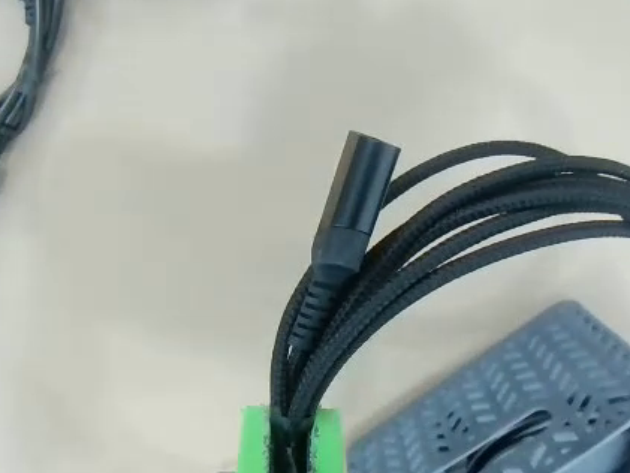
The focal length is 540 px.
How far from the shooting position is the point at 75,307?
324mm

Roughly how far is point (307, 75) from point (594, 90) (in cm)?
17.0

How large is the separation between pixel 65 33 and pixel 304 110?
144 millimetres

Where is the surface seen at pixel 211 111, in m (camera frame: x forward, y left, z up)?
(0.291, 0.056, 0.069)

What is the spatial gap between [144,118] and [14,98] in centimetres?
7.6

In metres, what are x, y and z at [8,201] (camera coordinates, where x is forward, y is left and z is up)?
(0.300, 0.189, 0.026)

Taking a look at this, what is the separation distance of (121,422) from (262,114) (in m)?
0.232

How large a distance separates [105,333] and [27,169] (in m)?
0.115

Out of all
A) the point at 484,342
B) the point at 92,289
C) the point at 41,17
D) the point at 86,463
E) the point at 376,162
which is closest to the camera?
the point at 376,162

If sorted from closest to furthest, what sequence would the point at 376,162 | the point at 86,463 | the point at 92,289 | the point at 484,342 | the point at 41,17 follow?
the point at 376,162
the point at 41,17
the point at 92,289
the point at 484,342
the point at 86,463

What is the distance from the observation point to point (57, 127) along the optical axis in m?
0.288

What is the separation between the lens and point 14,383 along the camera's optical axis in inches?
13.43

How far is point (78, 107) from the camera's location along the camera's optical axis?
28.5 cm

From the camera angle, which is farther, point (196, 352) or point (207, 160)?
point (196, 352)

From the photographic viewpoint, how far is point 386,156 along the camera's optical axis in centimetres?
12.0

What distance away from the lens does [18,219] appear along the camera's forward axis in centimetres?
30.4

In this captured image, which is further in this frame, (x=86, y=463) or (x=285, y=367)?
(x=86, y=463)

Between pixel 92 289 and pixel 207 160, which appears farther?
pixel 92 289

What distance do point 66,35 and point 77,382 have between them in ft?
0.740

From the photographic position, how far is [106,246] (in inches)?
12.29

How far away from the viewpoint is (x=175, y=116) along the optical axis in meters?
0.290

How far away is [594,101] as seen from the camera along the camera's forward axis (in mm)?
293

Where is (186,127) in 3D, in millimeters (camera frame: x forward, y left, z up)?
(293, 71, 61)
